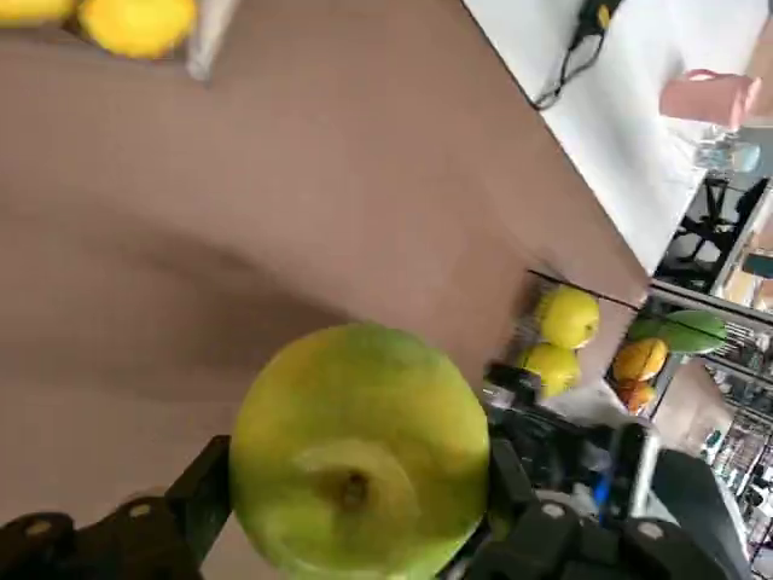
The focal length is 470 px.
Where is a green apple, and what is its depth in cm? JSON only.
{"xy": [360, 438], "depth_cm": 12.0}
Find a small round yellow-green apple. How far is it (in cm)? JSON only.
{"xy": [568, 311], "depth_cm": 81.3}
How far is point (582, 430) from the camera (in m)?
0.376
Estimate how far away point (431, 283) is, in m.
0.693
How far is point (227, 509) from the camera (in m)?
0.135
